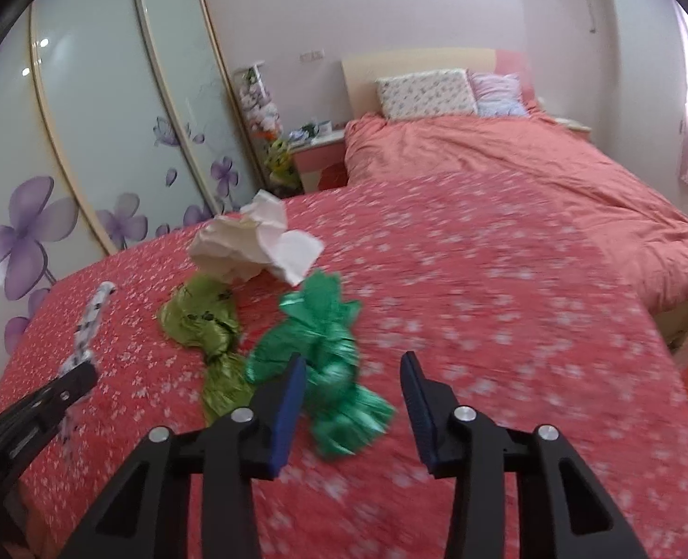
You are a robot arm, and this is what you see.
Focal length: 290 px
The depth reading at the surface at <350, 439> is 14 cm.
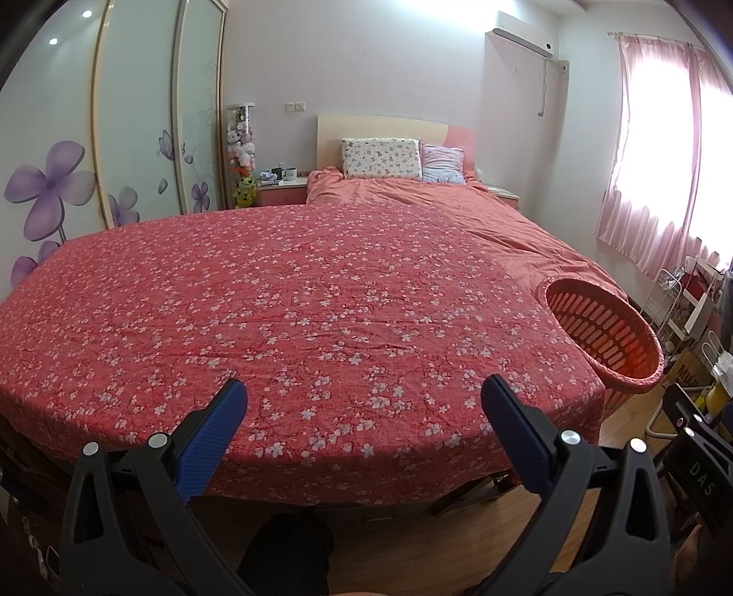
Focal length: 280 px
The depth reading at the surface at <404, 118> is 219 cm.
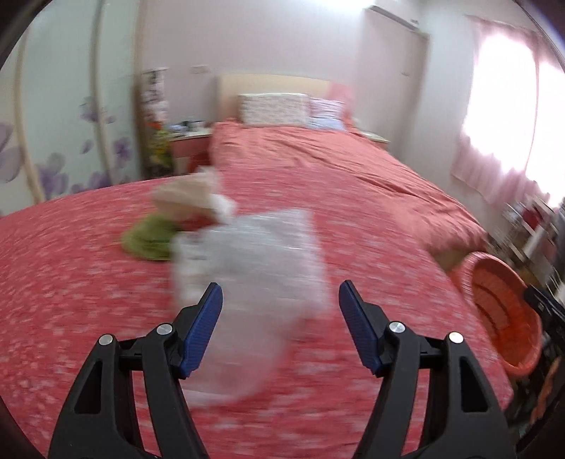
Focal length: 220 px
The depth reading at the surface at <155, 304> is 20 cm.
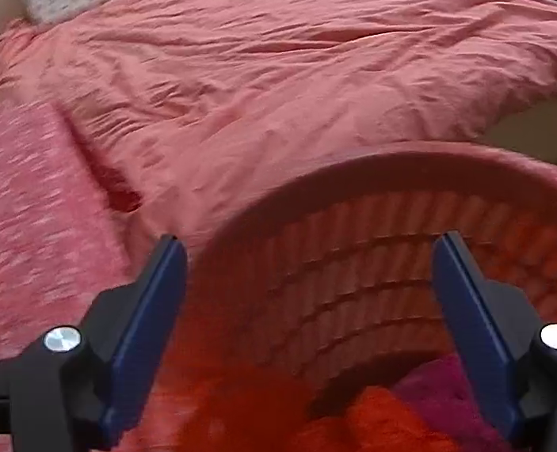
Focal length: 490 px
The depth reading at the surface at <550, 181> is 27 cm.
